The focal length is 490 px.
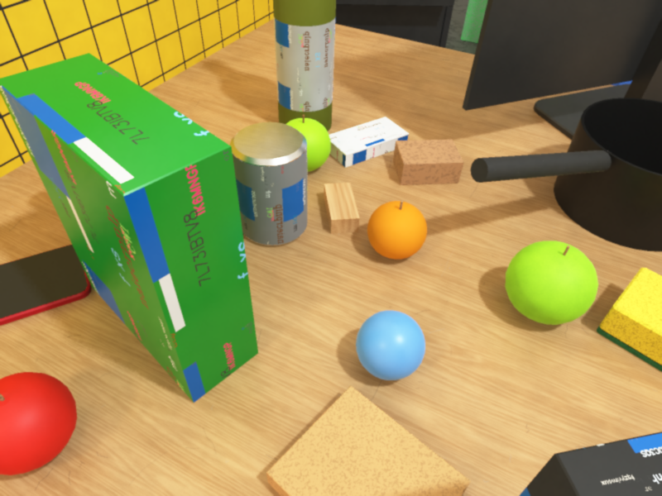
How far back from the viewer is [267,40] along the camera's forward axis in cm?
91.2

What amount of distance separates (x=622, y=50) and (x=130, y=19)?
0.66 meters

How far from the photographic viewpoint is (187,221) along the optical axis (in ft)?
0.93

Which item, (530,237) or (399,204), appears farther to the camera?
(530,237)

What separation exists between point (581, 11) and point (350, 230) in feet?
1.21

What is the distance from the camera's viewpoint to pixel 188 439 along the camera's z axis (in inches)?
14.52

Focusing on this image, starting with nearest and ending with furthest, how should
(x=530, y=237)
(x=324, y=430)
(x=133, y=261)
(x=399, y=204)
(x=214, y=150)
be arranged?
(x=214, y=150) → (x=133, y=261) → (x=324, y=430) → (x=399, y=204) → (x=530, y=237)

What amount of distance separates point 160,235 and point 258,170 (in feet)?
0.62

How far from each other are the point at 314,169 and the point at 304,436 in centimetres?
34.2

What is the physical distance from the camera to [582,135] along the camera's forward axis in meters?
0.53

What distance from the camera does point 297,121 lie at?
0.59 m

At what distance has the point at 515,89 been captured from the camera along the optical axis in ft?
1.99

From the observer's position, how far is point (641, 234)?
0.52 metres

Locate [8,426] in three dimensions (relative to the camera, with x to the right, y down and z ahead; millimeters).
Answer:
(-207, 115, 312)

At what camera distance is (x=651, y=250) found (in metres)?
0.53

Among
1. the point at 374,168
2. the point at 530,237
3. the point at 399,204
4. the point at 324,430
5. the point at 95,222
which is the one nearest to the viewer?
the point at 95,222

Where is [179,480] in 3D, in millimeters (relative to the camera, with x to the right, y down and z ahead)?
(-108, 166, 347)

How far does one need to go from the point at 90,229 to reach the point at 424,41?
1.15 metres

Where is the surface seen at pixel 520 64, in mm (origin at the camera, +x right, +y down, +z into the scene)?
(227, -220, 582)

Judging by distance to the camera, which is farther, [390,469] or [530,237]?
[530,237]

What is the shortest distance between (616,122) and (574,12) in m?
0.14

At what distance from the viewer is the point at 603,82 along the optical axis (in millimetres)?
656
